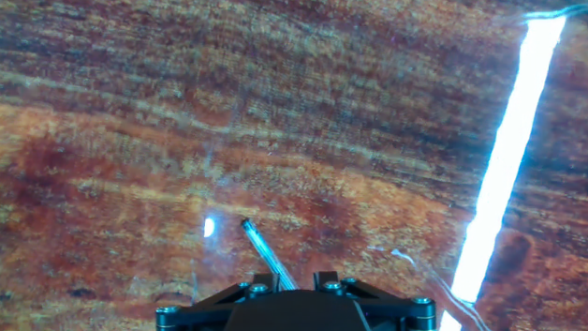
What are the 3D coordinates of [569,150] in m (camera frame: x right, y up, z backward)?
(0.249, 0.014, -0.381)

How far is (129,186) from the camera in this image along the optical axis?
336 mm

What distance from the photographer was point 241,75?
332 mm

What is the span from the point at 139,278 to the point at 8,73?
7.20 inches

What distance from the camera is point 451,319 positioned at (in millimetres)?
396

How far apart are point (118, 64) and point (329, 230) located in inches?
8.37

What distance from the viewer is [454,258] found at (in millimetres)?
385

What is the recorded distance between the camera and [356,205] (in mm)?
363

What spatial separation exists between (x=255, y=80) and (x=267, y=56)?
20 millimetres

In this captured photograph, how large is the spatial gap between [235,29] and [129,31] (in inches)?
3.04

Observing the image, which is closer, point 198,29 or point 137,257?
point 198,29

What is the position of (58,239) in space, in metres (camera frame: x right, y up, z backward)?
(-0.185, -0.058, -0.336)

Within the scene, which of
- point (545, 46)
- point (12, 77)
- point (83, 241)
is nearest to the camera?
point (12, 77)

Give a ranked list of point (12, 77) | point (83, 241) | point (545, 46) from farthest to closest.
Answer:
point (545, 46)
point (83, 241)
point (12, 77)

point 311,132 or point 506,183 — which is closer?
point 311,132

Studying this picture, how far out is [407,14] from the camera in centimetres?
34.1

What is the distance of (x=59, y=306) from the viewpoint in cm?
34.4

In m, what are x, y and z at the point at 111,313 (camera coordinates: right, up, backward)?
(-0.151, -0.123, -0.351)

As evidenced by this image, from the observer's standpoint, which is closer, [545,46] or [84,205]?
[84,205]

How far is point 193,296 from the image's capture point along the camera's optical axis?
35.8 cm

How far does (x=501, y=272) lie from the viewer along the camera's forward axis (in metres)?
0.394

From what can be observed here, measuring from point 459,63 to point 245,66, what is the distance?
0.177 m

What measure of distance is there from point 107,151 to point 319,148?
167mm
